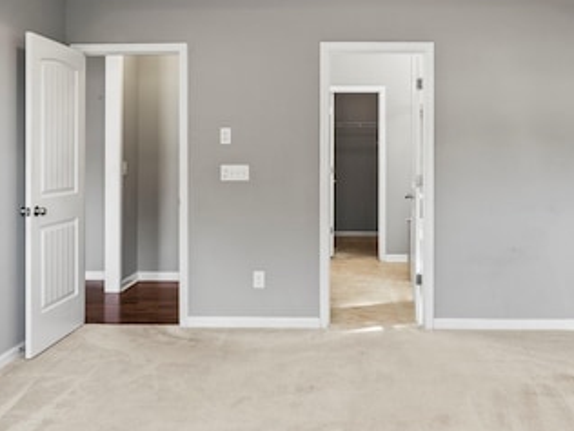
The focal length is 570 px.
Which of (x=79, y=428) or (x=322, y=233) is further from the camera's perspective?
(x=322, y=233)

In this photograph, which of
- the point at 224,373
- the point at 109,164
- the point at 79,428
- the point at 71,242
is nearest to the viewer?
the point at 79,428

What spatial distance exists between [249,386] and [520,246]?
2182 millimetres

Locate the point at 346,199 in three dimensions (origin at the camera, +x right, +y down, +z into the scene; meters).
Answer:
(0.90, -0.26, 8.67)

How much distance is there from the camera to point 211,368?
3500 millimetres

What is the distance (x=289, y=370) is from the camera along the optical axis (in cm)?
346

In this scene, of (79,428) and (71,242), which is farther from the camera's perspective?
(71,242)

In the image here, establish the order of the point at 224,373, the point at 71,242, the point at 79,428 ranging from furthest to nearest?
1. the point at 71,242
2. the point at 224,373
3. the point at 79,428

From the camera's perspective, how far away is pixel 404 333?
13.5 feet

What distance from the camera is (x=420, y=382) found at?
3249mm

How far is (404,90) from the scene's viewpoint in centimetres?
679

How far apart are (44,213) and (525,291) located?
331 centimetres

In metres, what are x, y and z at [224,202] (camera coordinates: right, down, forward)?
(-0.45, -0.10, 4.23)

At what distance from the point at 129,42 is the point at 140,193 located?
1823mm

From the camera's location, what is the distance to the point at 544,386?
3168 mm

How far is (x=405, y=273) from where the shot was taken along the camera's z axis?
244 inches

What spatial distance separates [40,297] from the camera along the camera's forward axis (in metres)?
3.70

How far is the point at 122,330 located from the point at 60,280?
1.89 feet

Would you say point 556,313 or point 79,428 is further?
point 556,313

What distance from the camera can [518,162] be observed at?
404 cm

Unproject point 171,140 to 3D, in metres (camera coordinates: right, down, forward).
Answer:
(-1.14, -0.75, 5.69)

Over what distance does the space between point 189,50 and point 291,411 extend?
8.53 ft

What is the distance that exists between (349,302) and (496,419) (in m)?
2.25
